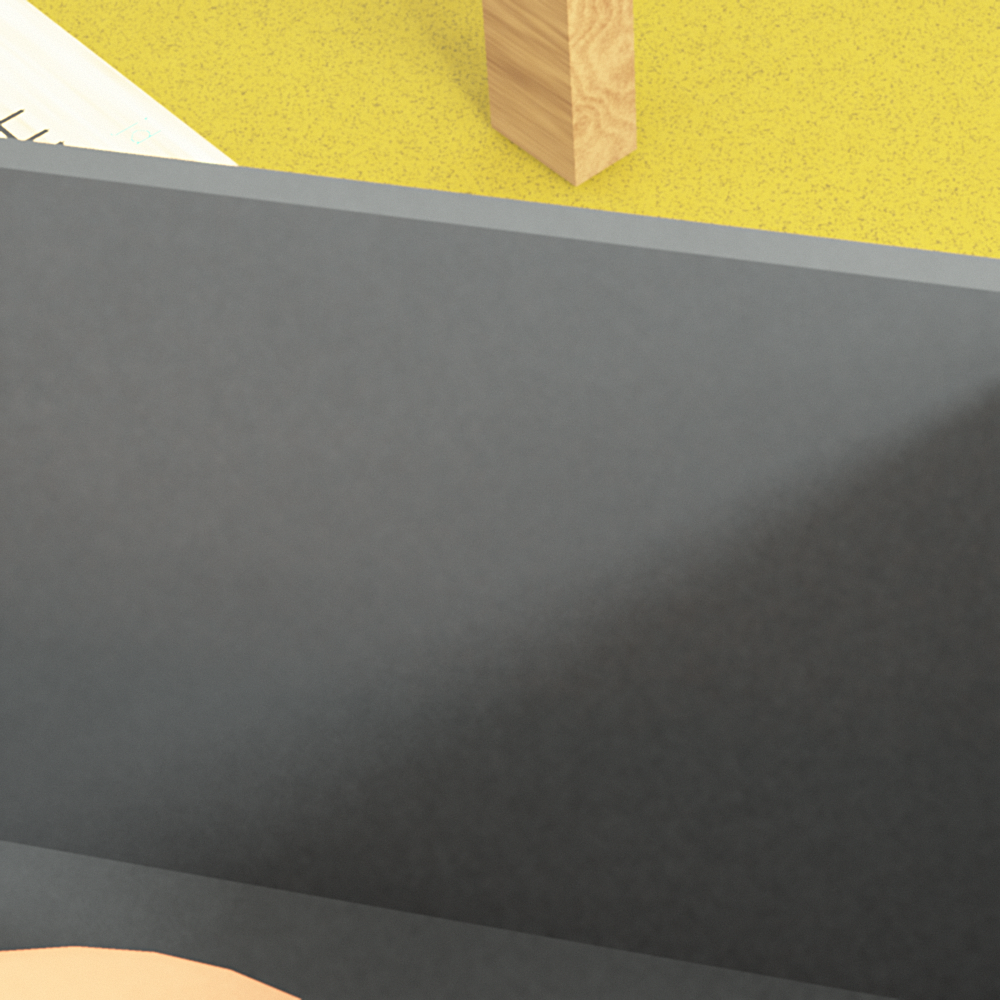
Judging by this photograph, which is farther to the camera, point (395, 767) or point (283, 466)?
point (395, 767)

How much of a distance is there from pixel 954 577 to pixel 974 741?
0.048 m

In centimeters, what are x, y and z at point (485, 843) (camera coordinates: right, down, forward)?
(-0.3, 7.6, 61.7)

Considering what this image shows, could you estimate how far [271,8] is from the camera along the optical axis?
2.193m

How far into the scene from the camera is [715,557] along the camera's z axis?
1.730 feet

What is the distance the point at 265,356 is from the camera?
517 millimetres

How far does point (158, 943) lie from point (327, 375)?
184 millimetres

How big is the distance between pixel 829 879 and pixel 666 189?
1.461 meters

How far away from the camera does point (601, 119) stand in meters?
2.000

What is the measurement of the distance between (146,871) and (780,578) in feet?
0.661

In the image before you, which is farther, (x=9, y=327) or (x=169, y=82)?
(x=169, y=82)

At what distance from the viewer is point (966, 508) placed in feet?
1.644

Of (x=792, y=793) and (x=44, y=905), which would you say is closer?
(x=792, y=793)

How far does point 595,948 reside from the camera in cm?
63.6

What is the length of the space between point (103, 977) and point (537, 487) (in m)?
0.129

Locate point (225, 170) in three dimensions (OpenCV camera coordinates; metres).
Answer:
(-0.048, -0.058, 0.493)

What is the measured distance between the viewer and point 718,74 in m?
2.107

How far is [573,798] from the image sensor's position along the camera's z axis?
1.955 ft

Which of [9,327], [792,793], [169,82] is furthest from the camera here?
[169,82]

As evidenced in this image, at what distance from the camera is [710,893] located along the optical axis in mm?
610

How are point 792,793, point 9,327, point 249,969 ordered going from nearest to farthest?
1. point 9,327
2. point 792,793
3. point 249,969

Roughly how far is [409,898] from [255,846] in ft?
0.122

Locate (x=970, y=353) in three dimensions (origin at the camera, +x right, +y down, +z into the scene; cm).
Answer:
(8.0, -2.5, 47.3)
